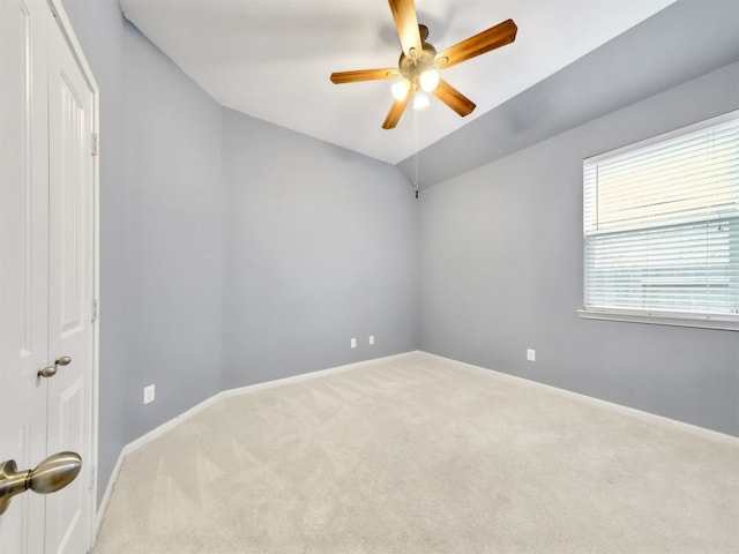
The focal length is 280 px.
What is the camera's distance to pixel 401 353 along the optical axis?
4176mm

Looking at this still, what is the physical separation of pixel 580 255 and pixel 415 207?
2.30 metres

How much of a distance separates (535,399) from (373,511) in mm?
2027

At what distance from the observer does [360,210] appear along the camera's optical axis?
3.79 meters

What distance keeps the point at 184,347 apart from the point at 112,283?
3.28 ft

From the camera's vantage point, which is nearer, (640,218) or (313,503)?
(313,503)

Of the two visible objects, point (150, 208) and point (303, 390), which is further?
point (303, 390)

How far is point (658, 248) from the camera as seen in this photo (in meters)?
2.29

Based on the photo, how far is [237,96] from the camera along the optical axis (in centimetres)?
262

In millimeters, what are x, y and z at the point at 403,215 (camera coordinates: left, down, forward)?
(-511, -926, 4254)

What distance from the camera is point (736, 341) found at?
1940mm

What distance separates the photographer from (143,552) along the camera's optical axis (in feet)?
3.93

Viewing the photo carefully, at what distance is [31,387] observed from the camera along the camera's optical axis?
688 mm

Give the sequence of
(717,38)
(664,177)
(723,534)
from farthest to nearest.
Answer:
1. (664,177)
2. (717,38)
3. (723,534)

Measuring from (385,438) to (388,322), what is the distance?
6.75ft

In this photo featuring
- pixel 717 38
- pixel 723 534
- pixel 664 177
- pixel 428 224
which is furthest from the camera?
pixel 428 224

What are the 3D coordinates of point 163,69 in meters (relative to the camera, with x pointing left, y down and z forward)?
(1.58, -1.59, 2.17)

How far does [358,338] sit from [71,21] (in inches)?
132

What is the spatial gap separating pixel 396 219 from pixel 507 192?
1501 millimetres

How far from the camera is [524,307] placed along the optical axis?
312 centimetres

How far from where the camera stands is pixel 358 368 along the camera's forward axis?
365cm

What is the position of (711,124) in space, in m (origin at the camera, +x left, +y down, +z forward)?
(-2.43, -1.08, 2.01)

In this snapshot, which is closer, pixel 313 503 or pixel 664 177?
pixel 313 503
